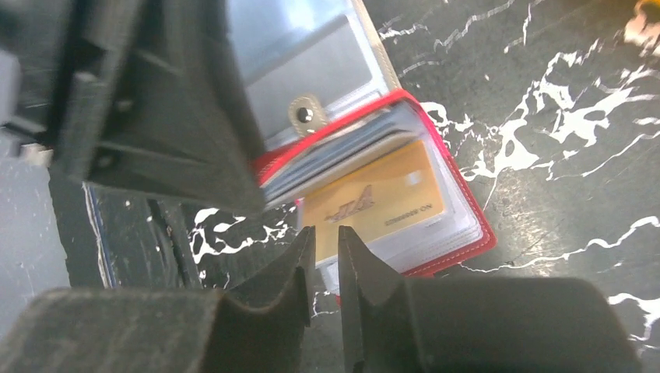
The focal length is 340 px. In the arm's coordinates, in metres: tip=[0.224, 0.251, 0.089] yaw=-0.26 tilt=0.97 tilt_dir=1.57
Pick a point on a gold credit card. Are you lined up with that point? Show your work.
Gold credit card: pixel (373, 202)
Where the gripper would land if lowered straight down: (367, 224)
Gap right in the image ≈ 0.017 m
Gap up in the image ≈ 0.013 m
Image right, in the arm's axes = (cos(yaw), sin(yaw)) = (cos(-0.26), sin(-0.26)) = (0.966, -0.257)
Image up, in the arm's axes = (-sin(yaw), cos(yaw)) = (0.257, 0.966)
Move = gap right · image right + gap up · image up = 0.017 · (0.966, -0.257) + 0.013 · (0.257, 0.966) = (0.020, 0.008) m
Target = tip + move = (0.224, 0.251) + (0.020, 0.008) = (0.244, 0.259) m
Length of the move = √(0.020² + 0.008²) = 0.022 m
Lined up (within 0.02 m)? 0.022 ≥ 0.02, so no
